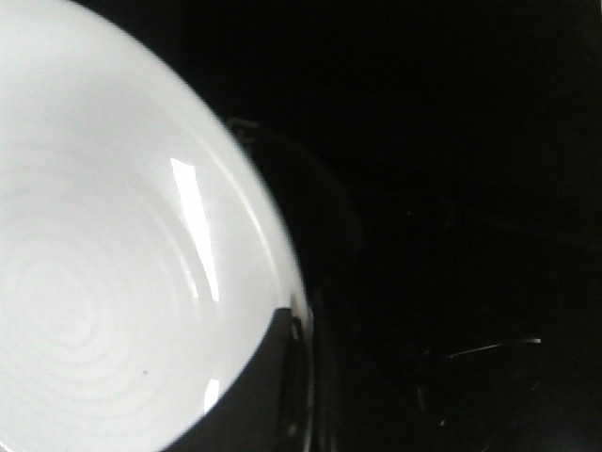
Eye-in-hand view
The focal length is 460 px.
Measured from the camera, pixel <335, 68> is 178 millimetres away.
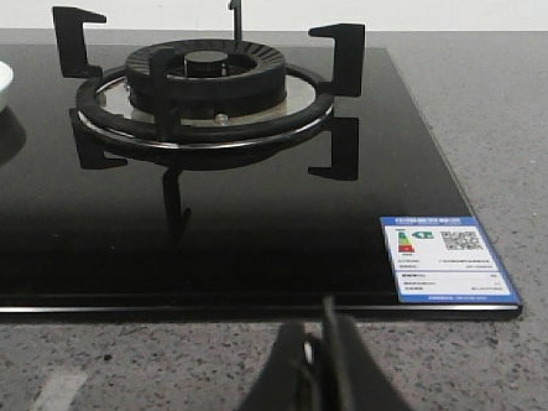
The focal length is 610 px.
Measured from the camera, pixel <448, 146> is 387 millimetres away.
